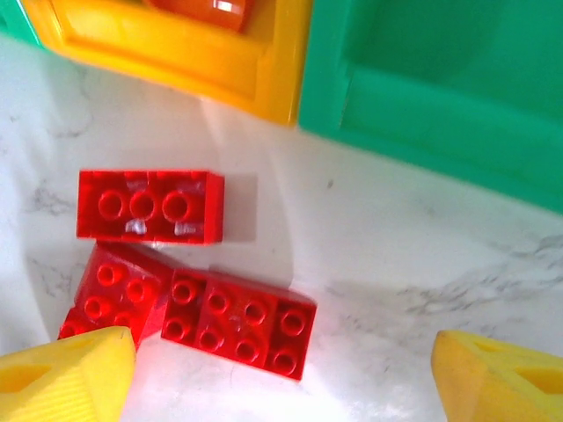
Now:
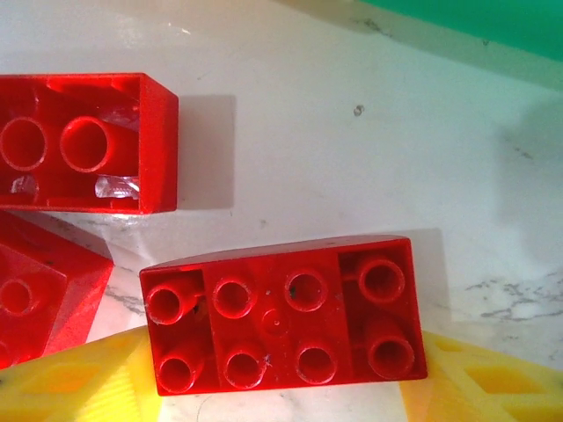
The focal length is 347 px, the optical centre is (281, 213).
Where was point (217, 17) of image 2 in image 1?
[248, 128]
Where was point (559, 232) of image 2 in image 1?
[452, 259]
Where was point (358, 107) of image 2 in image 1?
[329, 182]
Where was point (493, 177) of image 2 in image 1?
[411, 225]
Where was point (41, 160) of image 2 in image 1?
[151, 215]
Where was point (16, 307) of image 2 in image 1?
[134, 297]
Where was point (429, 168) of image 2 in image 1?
[373, 219]
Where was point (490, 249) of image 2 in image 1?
[411, 269]
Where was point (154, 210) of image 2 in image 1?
[210, 244]
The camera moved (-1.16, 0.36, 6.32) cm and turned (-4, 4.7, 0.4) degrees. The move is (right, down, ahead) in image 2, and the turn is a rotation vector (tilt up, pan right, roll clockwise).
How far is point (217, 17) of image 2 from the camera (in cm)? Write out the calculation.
In image 1: (248, 128)
Lens distortion: small
Without the rotation = (248, 128) rotated by (4, -4.7, -0.4) degrees = (217, 101)
Parallax in y = 101 - 17 = 84 px
Pixels from centre = 101 - 213 = -112 px
Depth = (focal length × move down - pixels from centre × move ahead) / parallax = (347 × 0.36 - (-112) × 6.32) / 84 = (124.92 - (-707.84)) / 84 = 832.76 / 84 = 9.9 cm
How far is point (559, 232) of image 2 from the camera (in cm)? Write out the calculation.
In image 1: (452, 259)
Lens distortion: small
Without the rotation = (452, 259) rotated by (4, -4.7, -0.4) degrees = (417, 232)
Parallax in x = 417 - 559 = -142 px
Pixels from centre = 417 - 281 = 136 px
Depth = (focal length × move right - pixels from centre × move ahead) / parallax = (347 × (-1.16) - 136 × 6.32) / (-142) = (-402.52 - 859.52) / (-142) = -1262.04 / (-142) = 8.9 cm
